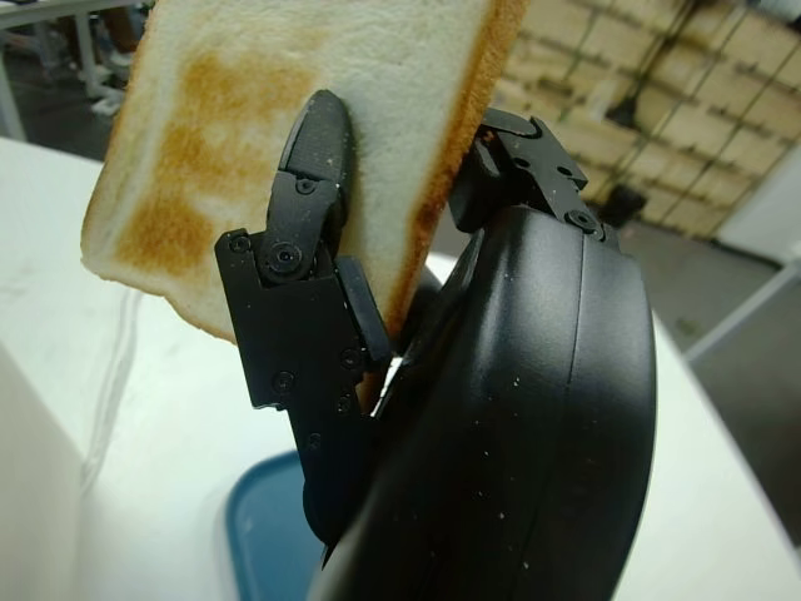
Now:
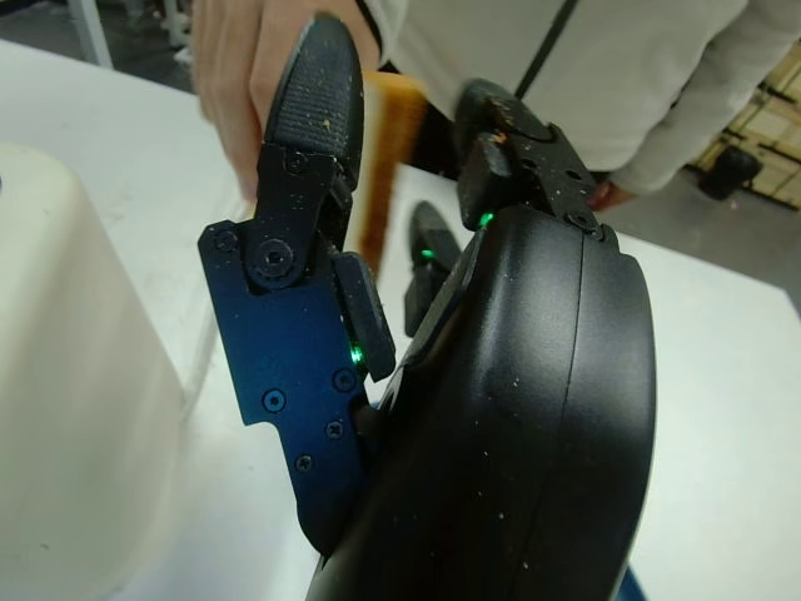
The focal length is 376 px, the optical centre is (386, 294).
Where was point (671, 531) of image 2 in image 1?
hidden
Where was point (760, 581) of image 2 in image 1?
[638, 577]
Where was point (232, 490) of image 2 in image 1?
[135, 557]
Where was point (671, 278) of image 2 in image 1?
hidden
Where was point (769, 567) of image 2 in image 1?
[645, 563]
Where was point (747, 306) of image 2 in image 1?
hidden
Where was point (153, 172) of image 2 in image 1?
[57, 243]
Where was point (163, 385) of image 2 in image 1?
[60, 460]
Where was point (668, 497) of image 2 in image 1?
hidden
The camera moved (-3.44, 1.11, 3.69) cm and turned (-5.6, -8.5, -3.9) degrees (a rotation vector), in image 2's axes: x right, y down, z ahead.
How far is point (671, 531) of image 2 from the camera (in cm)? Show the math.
In image 1: hidden, so can't triangulate
Estimated depth ≈ 26.7 cm
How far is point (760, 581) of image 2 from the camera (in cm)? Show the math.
In image 1: (638, 577)
Lens distortion: too large to triangulate
Estimated depth ≈ 25.2 cm
